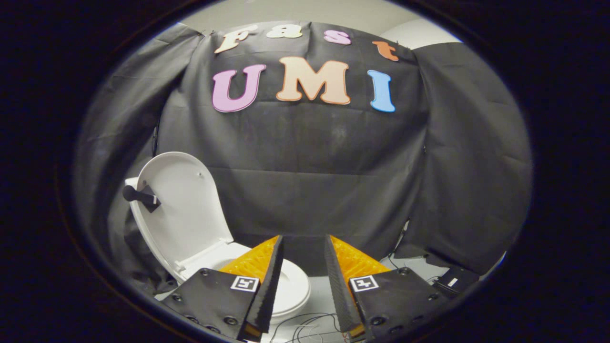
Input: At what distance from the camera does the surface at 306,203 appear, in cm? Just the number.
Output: 75.2
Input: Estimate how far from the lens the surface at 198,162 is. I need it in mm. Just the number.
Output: 439
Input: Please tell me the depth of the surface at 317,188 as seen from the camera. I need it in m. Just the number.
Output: 0.742
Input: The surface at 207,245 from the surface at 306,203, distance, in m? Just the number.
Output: 0.502
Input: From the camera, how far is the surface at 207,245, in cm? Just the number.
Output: 44.0
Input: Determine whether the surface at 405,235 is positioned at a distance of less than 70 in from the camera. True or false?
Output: true
